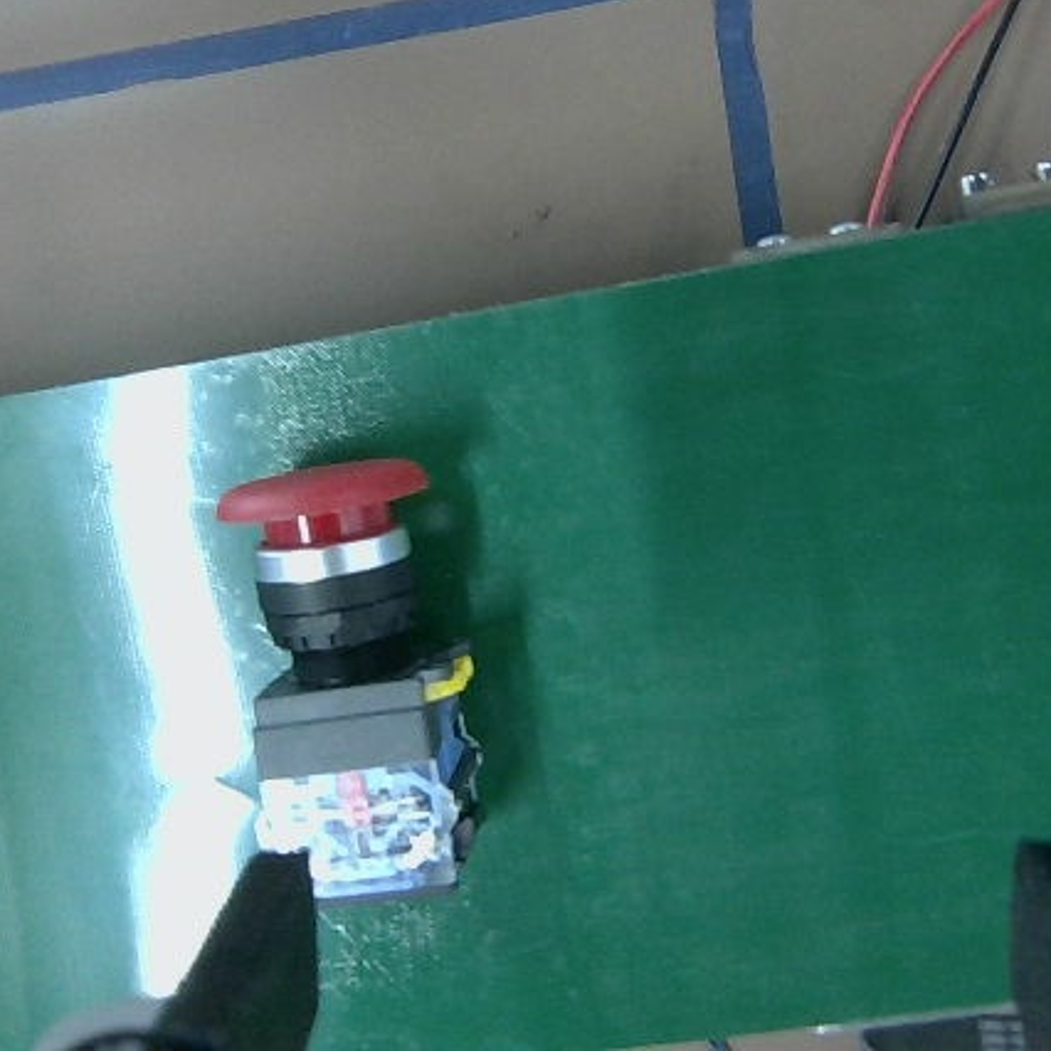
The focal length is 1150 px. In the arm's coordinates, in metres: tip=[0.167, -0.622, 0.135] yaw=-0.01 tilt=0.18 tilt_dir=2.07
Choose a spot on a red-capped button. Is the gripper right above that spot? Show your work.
Red-capped button: at (339, 502)
Spot straight below the gripper: (664, 760)
Error right in the picture ≈ -0.061 m
Error up in the picture ≈ 0.053 m
Picture right, in the arm's axes = (cos(yaw), sin(yaw)) = (cos(-0.01), sin(-0.01)) = (1.000, -0.010)
Picture up, in the arm's axes = (-sin(yaw), cos(yaw)) = (0.010, 1.000)
Move = error right * picture right + error up * picture up = -0.061 * (1.000, -0.010) + 0.053 * (0.010, 1.000) = (-0.060, 0.054) m
Target = tip + move = (0.167, -0.622) + (-0.060, 0.054) = (0.107, -0.568) m
Length of the move = sqrt((-0.060)^2 + 0.054^2) = 0.081 m
Lined up (within 0.02 m)? 0.081 >= 0.02, so no
